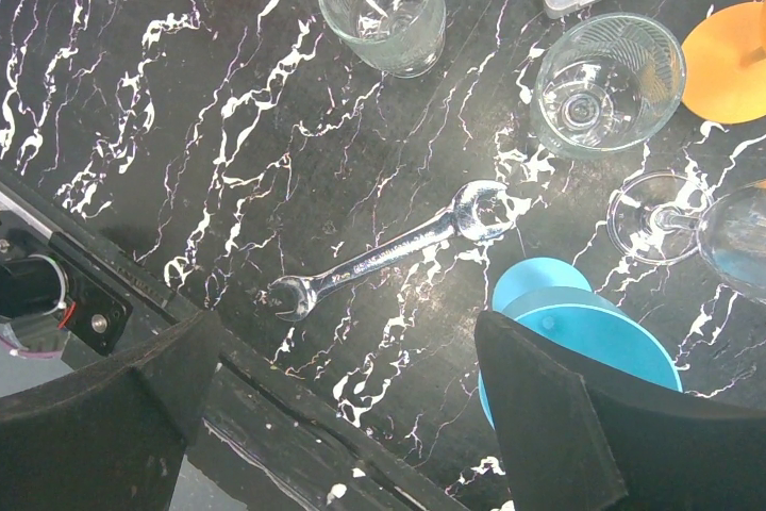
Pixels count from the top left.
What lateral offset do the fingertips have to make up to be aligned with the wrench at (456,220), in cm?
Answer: My estimate is 9 cm right.
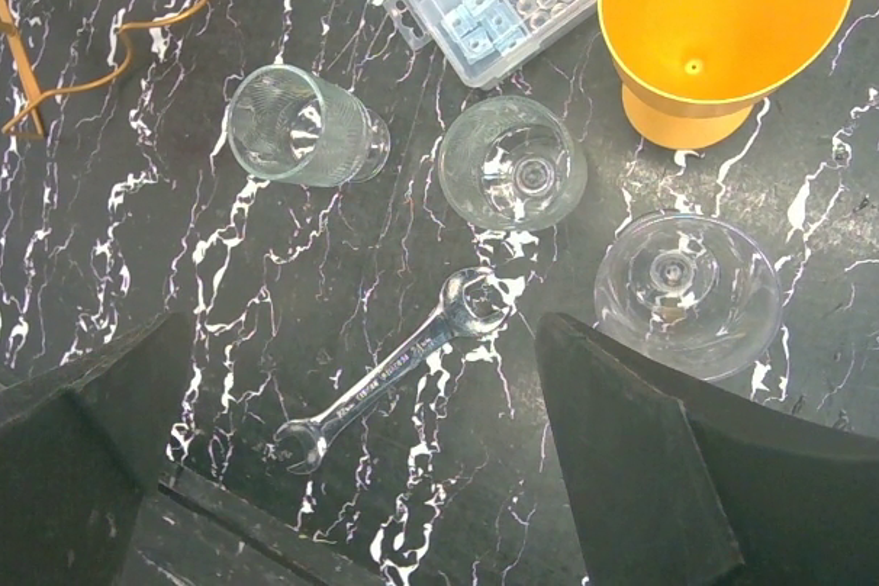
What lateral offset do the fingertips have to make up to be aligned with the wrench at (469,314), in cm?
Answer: My estimate is 7 cm right.
